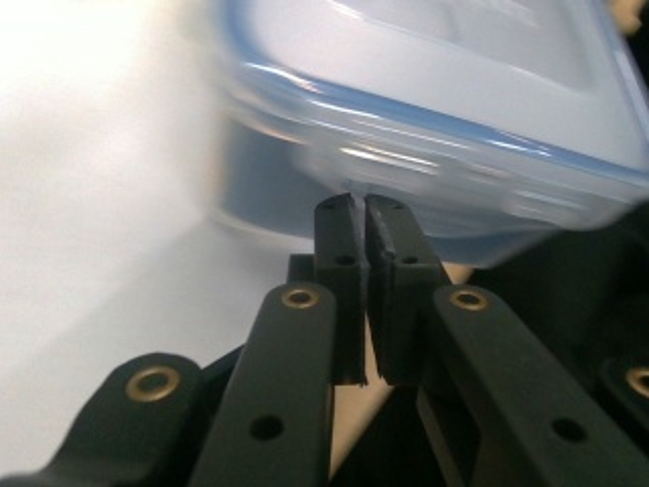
What distance is the point at [88, 57] from the camera at?
Answer:
14.9 centimetres
How far does the point at [191, 228] lie from the point of view of this shot?
Answer:
13.5 centimetres
Estimate the true distance between the point at [179, 27] and the point at [510, 360].
Answer:
16.9 centimetres
Can you tell how far the point at [510, 360] is from the camera?
Answer:
6.2 centimetres
Tell me the distance between the camera and the point at [124, 238].
Answer:
12.6 centimetres
